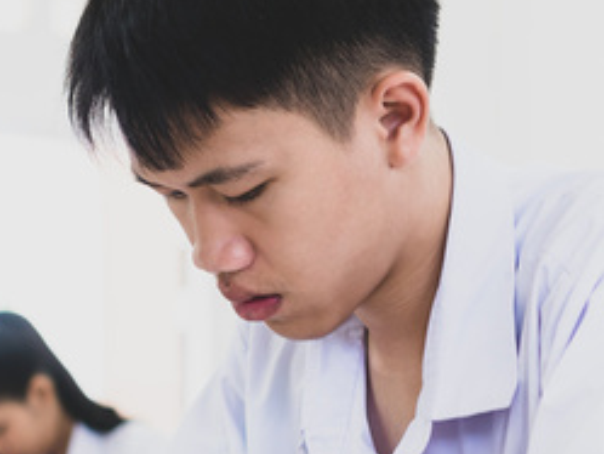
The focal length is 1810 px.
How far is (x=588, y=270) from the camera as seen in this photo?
1.15m

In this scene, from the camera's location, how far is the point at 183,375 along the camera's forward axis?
650 cm

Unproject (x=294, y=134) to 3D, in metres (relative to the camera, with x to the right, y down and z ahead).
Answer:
(0.00, -0.06, 1.16)

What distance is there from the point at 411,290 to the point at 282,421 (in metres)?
0.17

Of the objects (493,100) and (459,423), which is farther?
(493,100)

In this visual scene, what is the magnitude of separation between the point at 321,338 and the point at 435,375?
0.37ft

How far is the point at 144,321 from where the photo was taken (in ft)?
21.1

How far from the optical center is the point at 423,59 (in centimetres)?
125

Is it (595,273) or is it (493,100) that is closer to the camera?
(595,273)

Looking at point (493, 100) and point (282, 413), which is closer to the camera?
point (282, 413)

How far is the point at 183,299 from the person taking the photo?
653 cm

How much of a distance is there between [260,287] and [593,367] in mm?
226

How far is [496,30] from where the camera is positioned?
732 cm

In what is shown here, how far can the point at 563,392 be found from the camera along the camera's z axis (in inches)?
43.2

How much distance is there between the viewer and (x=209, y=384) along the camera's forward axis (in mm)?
1458

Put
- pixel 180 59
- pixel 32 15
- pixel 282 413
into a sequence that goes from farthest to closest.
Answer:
pixel 32 15
pixel 282 413
pixel 180 59

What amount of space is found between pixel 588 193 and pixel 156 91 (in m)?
0.30

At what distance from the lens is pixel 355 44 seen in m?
1.19

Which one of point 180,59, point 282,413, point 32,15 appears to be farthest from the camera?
point 32,15

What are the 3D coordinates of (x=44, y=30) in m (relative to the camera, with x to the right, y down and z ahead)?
(-0.90, -0.69, 6.34)

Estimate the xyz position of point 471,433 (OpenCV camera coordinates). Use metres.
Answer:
(0.12, 0.14, 1.24)

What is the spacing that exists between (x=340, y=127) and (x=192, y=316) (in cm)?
538

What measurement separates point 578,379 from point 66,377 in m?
3.03
